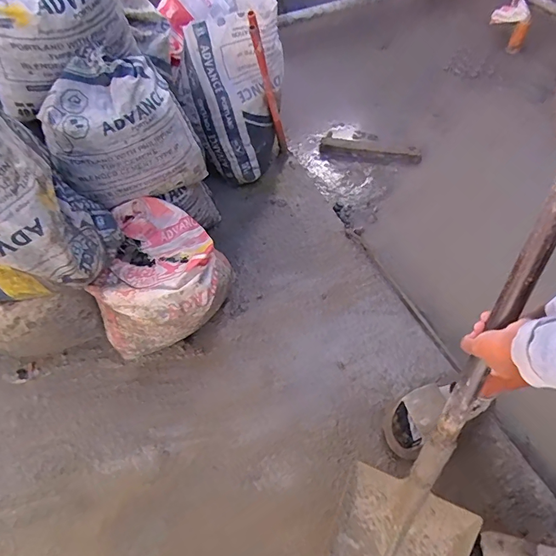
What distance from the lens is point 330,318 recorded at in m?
1.12

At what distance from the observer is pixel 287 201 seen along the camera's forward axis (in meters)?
1.35

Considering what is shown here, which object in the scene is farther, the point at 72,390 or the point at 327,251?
the point at 327,251

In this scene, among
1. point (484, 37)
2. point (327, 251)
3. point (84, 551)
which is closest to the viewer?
point (84, 551)

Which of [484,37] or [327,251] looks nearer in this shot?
[327,251]

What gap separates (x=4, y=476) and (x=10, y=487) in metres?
0.03

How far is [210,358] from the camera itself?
1.07 meters

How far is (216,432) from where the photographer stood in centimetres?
96.9

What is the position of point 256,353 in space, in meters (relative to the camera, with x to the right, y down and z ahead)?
(-0.055, 0.195, 1.068)

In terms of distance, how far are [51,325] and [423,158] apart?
1.29 metres

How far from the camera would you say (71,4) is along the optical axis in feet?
2.65

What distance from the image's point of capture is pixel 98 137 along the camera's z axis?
0.86 m

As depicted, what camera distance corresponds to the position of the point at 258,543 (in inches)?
33.97

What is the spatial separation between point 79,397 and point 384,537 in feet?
2.49

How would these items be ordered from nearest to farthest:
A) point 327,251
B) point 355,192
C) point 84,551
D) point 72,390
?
point 84,551 → point 72,390 → point 327,251 → point 355,192

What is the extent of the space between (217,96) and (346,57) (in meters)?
0.86

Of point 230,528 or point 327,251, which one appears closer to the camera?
point 230,528

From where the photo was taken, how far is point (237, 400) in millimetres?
1012

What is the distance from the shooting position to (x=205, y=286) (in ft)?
3.05

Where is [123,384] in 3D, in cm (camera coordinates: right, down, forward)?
(-38.6, 26.7, 103.2)

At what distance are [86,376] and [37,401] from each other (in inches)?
4.94

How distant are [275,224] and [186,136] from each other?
0.41 m

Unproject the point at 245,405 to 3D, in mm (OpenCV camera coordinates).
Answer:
(-79, 310, 1005)
